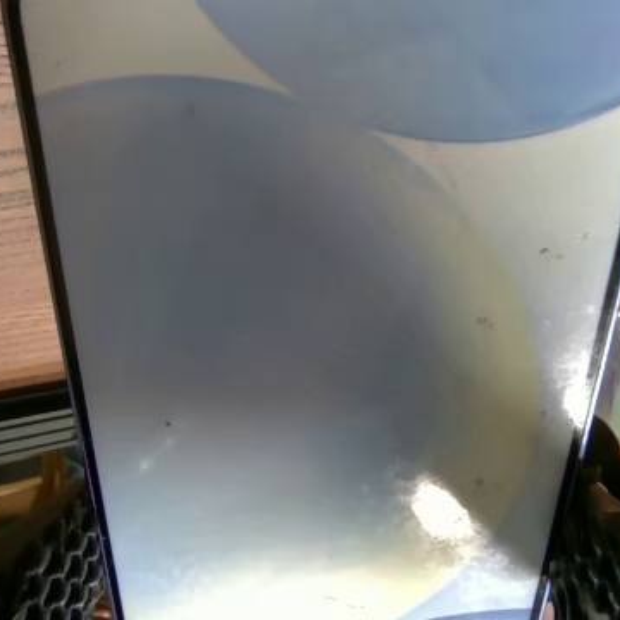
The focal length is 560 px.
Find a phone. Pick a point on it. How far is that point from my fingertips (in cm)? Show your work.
Where the fingertips would meet: at (300, 510), depth ≈ 9.5 cm
Phone: at (341, 173), depth ≈ 7.2 cm
Ahead = object depth - fingertip depth = 7.2 - 9.5 = -2.3 cm
Right of the fingertips ≈ 0.6 cm
Down from the fingertips ≈ -5.2 cm
Straight-line distance = √(ahead² + right² + down²) = √((-2.3)² + 0.6² + (-5.2)²) = 5.7 cm
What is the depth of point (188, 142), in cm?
7.1
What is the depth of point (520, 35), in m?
0.066
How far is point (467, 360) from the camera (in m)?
0.082
